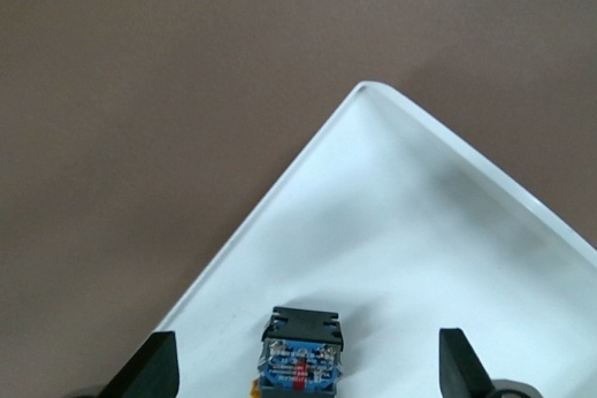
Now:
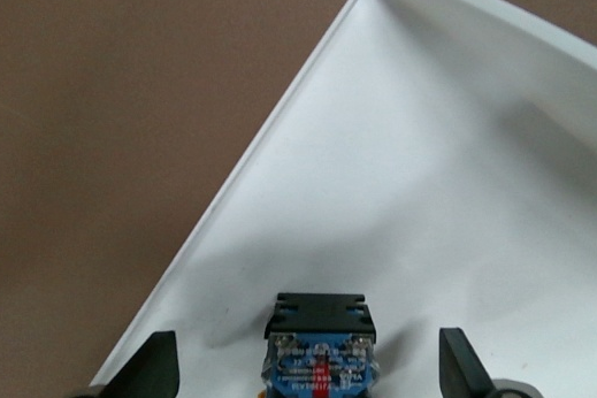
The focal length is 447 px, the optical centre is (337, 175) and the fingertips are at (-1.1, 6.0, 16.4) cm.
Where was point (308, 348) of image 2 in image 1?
[292, 351]
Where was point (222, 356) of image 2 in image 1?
[228, 349]
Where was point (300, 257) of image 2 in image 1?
[292, 280]
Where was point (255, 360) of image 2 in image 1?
[253, 355]
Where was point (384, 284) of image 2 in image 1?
[352, 306]
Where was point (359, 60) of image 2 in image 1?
[348, 139]
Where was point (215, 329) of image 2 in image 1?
[224, 329]
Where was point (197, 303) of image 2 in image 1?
[212, 309]
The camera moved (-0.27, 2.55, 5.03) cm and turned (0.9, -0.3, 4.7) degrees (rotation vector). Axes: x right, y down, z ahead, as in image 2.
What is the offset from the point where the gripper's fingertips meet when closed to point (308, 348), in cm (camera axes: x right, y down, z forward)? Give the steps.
Match in image 1: (292, 351)
Lens distortion: small, but there's too little parallax to triangulate reliably
Depth by eye ≈ 14.0 cm
Right of the camera = (x - centre x) · depth / focal length = (308 - 337) · 14.0 / 447 = -0.9 cm
Down from the camera = (y - centre y) · depth / focal length = (348 - 175) · 14.0 / 447 = 5.4 cm
From the fingertips = (right, down, depth) - fingertips = (-0.9, 5.4, 14.0) - (-1.1, 6.0, 16.4) = (0.2, -0.6, -2.4) cm
If I closed now, would that point be between the fingertips? yes
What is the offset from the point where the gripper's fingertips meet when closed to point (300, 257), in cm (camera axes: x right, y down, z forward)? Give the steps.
Match in image 1: (292, 280)
Lens distortion: small
Corrected for the turn = (292, 280) rotated by (-0.9, 0.3, -4.7) degrees = (303, 291)
Shift in y = 291 - 257 = 34 px
Pixels from centre = 291 - 175 = 116 px
Depth = (focal length · move down - pixels from centre · move ahead) / shift = (447 · 2.55 - 116 · 5.03) / 34 = (1139.85 - 583.48) / 34 = 556.37 / 34 = 16.4 cm
Right of the camera = (x - centre x) · depth / focal length = (300 - 337) · 16.4 / 447 = -1.4 cm
Down from the camera = (y - centre y) · depth / focal length = (257 - 175) · 16.4 / 447 = 3.0 cm
From the fingertips = (right, down, depth) - fingertips = (-1.4, 3.0, 16.4) - (-1.1, 6.0, 16.4) = (-0.3, -3.0, 0.0) cm
If I closed now, would that point be between the fingertips? no
